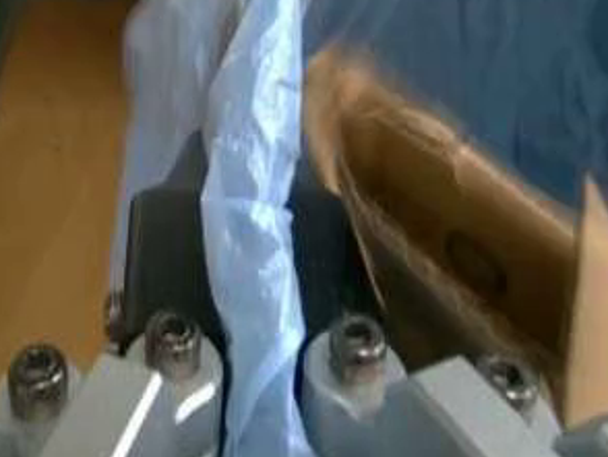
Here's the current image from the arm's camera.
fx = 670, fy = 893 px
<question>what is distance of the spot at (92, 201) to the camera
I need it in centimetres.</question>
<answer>102.2 centimetres</answer>
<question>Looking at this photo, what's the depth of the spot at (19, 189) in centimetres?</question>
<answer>95.3 centimetres</answer>
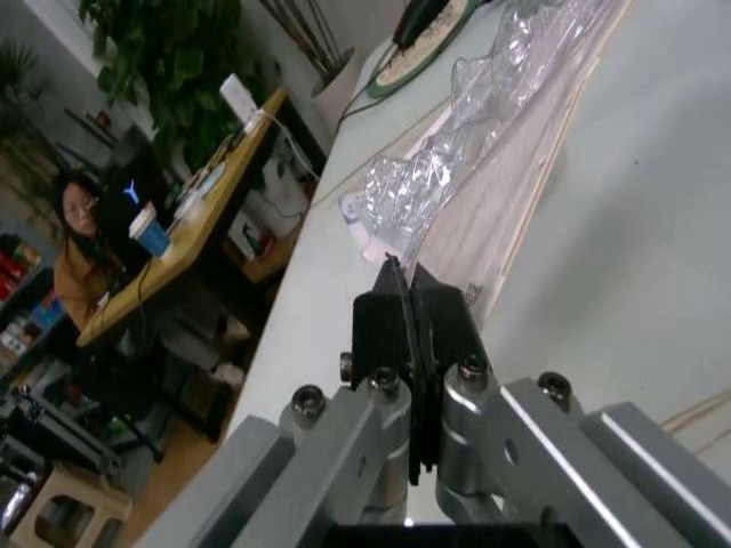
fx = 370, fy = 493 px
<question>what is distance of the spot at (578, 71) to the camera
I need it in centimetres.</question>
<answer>14.9 centimetres</answer>
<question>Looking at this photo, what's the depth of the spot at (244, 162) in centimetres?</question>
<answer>130.2 centimetres</answer>
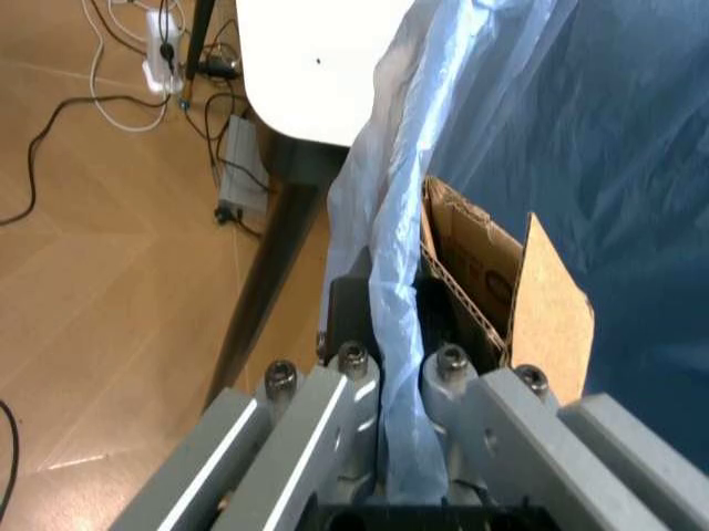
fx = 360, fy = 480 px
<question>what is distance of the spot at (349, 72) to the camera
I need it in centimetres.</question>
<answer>21.9 centimetres</answer>
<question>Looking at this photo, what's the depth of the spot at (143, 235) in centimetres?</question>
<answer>90.7 centimetres</answer>
